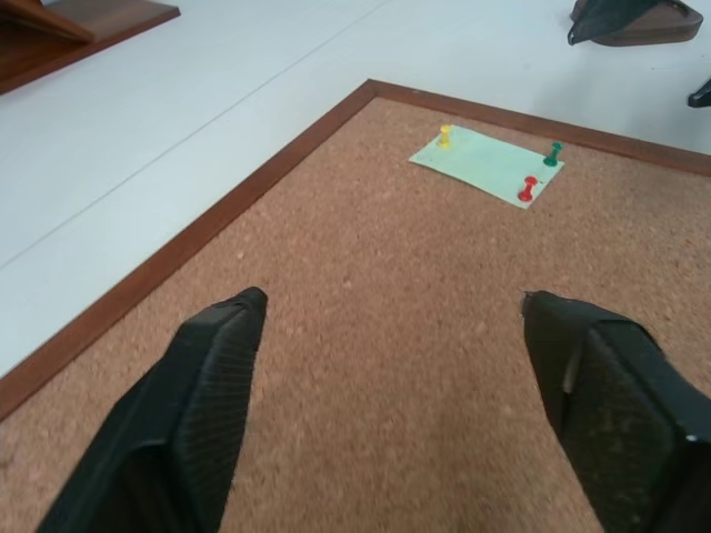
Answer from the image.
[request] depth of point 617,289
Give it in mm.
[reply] 187
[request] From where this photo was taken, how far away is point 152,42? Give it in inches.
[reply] 19.1
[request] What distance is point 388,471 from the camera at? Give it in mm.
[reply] 144
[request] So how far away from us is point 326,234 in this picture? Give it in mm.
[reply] 222
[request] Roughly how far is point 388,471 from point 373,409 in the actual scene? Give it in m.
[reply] 0.022
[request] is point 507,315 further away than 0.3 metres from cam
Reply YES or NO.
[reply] NO
